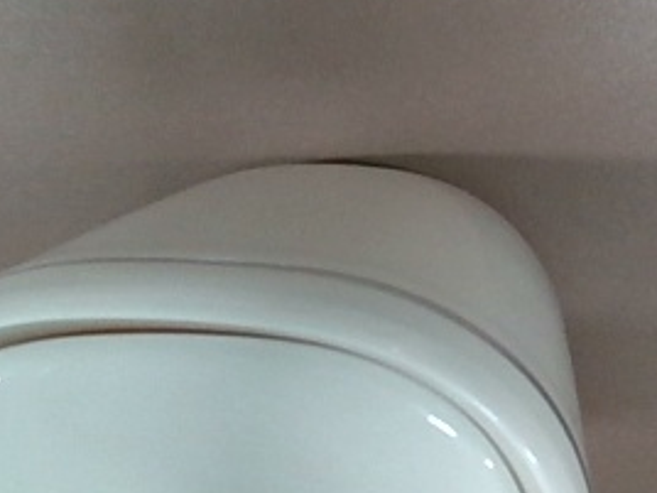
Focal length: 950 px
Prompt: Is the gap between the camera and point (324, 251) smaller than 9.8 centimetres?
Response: No.

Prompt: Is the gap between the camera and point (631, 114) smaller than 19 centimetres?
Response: No.

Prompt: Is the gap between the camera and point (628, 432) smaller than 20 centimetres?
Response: No.

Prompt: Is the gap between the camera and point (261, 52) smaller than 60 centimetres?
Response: Yes.

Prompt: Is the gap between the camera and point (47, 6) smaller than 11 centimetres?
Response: No.

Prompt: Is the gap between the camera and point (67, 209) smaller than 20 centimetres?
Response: No.

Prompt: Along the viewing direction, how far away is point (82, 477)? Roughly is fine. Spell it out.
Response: Fifteen centimetres.

